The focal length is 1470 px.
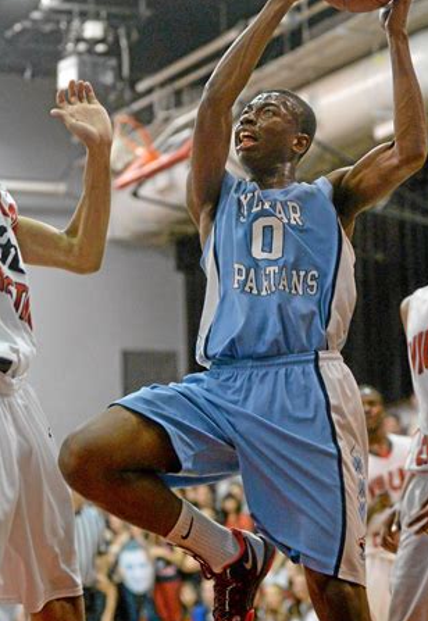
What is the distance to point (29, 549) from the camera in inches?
184

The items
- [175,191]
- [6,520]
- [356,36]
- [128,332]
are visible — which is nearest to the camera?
[6,520]

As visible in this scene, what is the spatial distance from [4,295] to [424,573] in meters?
1.78

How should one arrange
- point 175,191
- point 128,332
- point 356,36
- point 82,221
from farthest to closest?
point 128,332, point 175,191, point 356,36, point 82,221

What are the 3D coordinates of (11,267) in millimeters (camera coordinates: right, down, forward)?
(-669, -142, 4851)

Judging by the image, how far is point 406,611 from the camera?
5214 millimetres

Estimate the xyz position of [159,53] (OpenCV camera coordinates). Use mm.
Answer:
(-690, -3231, 18331)

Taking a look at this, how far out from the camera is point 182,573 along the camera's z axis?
1539cm

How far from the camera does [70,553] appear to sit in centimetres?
477

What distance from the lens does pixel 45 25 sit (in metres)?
16.2

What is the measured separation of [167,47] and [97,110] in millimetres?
12921

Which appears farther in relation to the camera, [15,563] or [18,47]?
[18,47]

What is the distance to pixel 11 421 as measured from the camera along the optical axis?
183 inches

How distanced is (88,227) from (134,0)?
11665 millimetres

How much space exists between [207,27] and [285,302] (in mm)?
13290

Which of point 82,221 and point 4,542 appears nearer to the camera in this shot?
point 4,542

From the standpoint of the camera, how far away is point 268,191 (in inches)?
194

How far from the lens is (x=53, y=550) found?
4703 mm

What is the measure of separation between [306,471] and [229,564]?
39 centimetres

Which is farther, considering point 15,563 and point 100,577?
point 100,577

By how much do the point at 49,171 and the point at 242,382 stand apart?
15.8 meters

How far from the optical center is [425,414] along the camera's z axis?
17.6 ft

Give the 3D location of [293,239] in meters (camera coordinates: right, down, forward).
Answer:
(0.26, -0.23, 4.76)
